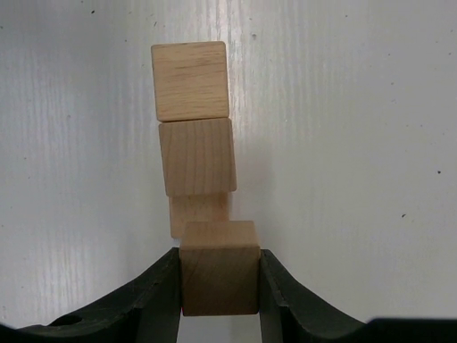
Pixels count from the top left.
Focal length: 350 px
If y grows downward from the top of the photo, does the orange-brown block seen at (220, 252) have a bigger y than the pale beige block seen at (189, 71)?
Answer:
yes
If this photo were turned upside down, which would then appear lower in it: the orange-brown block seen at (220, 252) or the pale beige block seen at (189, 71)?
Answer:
the pale beige block
